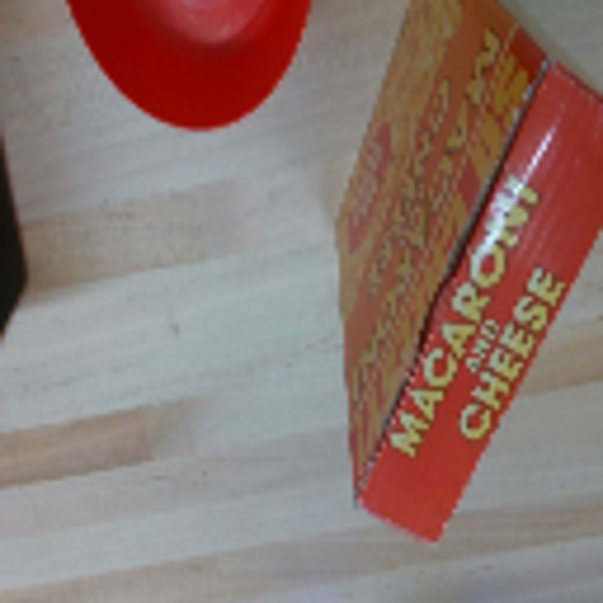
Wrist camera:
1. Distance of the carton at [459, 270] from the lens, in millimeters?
Roughly 182 millimeters.
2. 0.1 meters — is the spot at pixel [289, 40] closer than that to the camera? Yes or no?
No.
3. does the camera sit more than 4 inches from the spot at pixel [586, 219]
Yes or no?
Yes.
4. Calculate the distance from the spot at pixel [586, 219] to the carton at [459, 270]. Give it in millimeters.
Roughly 38 millimeters.
